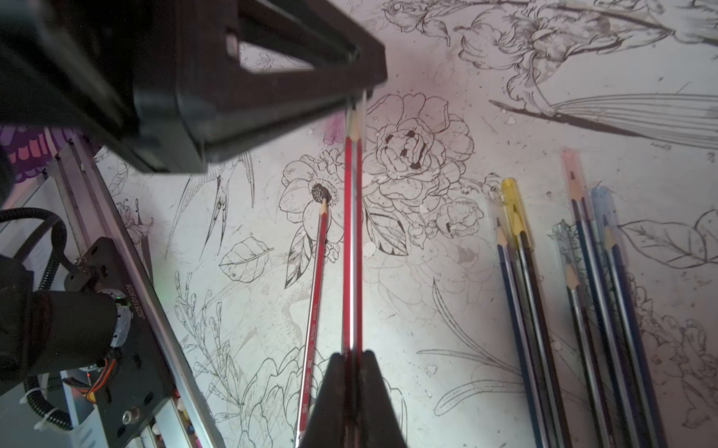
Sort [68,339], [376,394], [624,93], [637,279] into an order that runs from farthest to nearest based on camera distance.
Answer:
[68,339]
[624,93]
[637,279]
[376,394]

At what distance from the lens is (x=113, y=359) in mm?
245

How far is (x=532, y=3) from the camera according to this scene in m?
0.231

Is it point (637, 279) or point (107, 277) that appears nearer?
point (637, 279)

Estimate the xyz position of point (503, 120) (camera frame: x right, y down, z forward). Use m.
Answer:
(0.112, -0.075, 0.213)

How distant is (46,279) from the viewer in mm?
291

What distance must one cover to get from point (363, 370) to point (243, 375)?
0.603ft

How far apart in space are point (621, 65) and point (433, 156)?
0.141 m

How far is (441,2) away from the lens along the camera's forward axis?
26.0 cm

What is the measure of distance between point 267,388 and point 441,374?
5.22 inches

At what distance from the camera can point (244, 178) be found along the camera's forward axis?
0.277 m

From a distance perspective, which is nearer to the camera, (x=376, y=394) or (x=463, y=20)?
(x=376, y=394)

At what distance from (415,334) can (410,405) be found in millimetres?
41

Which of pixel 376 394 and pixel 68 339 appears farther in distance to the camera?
pixel 68 339

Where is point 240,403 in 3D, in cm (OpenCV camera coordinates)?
(-9.5, 13.3, 21.8)

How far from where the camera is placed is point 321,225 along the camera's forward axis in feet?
0.753

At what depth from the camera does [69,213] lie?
1.156 ft

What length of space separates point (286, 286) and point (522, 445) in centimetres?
18.4

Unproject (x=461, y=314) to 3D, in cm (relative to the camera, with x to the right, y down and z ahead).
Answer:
(6.9, 5.7, 18.8)

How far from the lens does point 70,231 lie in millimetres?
342

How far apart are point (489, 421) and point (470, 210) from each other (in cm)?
12.5

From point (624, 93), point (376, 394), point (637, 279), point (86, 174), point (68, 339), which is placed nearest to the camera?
point (376, 394)

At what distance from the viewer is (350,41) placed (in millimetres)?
103
